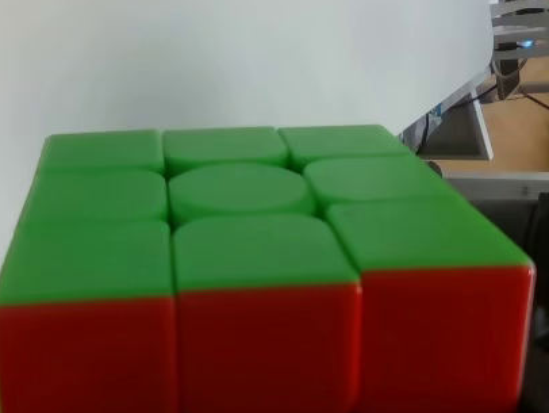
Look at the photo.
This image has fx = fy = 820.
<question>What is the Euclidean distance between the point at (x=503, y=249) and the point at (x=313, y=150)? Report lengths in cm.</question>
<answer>roughly 3.6 cm</answer>
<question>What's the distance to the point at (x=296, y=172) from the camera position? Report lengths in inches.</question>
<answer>Looks like 4.3 in.</answer>
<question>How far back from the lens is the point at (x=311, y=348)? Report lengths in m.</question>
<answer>0.077 m, roughly.</answer>
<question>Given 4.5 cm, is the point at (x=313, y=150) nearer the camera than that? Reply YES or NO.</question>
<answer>NO</answer>
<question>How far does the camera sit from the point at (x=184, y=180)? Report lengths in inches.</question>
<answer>It's about 3.9 in away.</answer>
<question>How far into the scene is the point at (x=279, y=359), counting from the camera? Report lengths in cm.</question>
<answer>Close to 7.7 cm.</answer>
